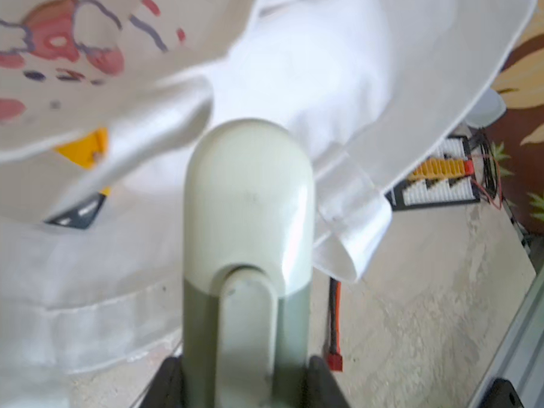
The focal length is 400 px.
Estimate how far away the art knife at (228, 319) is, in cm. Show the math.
Physical size ≈ 2.6 cm
Opposite edges: (183, 319), (309, 321)
Size in pixels = √((309 − 183)² + (321 − 319)²) = 126 px
Distance = focal length × physical size / size in pixels = 400 × 2.6 / 126 = 8.3 cm
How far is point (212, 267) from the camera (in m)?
0.08
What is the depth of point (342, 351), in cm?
31.1
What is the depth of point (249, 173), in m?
0.08
